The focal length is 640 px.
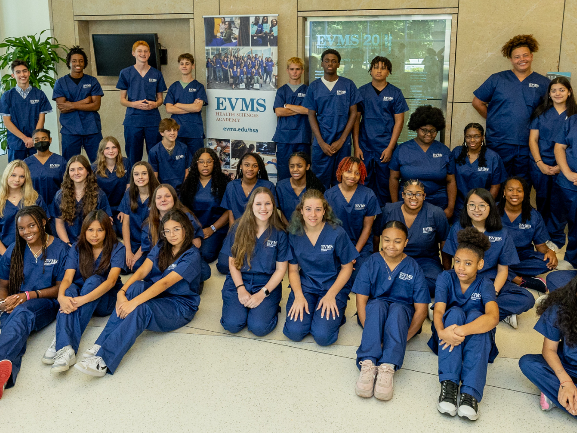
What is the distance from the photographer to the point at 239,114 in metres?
6.01

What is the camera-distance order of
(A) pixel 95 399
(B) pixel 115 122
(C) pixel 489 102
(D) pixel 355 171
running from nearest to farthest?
(A) pixel 95 399 < (D) pixel 355 171 < (C) pixel 489 102 < (B) pixel 115 122

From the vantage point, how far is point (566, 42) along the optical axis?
503cm

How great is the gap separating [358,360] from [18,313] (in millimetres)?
1710

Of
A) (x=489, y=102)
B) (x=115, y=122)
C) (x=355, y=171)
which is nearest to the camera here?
(x=355, y=171)

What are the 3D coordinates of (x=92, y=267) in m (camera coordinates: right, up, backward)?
(-1.10, -0.28, -3.55)

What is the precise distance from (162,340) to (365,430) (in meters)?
1.28

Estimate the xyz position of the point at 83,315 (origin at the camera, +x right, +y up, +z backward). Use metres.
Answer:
(-1.08, -0.52, -3.32)

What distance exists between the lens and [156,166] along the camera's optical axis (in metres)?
5.16

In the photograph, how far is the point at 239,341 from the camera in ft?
11.3

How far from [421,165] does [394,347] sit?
2.02 metres

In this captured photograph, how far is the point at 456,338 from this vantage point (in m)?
2.86

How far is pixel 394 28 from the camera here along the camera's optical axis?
18.1ft

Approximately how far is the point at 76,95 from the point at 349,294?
334 cm

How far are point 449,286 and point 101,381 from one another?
1.72 m

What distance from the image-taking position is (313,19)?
18.7 feet

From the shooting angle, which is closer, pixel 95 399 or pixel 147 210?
pixel 95 399

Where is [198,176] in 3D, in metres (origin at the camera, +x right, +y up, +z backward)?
(-0.67, 0.30, -4.74)

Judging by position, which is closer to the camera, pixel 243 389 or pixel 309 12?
pixel 243 389

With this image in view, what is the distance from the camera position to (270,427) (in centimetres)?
264

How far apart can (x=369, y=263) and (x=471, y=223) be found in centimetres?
78

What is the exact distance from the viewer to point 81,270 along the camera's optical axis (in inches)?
139

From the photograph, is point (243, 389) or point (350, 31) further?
point (350, 31)
